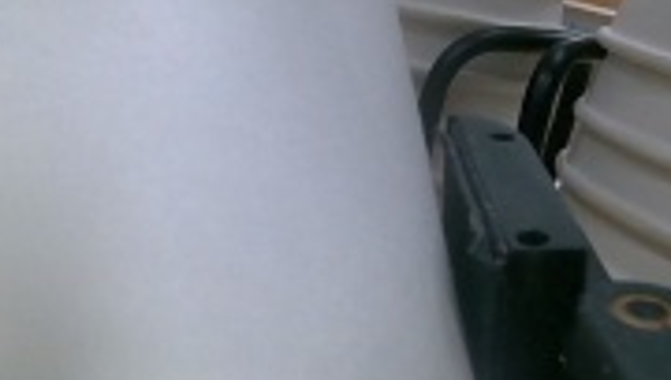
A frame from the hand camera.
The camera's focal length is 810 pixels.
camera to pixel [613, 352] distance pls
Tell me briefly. The camera sees pixel [613, 352] at a depth of 66 mm.
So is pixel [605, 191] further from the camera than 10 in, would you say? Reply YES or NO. NO.
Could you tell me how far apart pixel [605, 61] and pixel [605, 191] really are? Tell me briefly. distance from pixel [605, 61] to pixel [605, 191] is roughly 31 mm
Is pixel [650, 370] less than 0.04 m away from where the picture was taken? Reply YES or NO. NO.
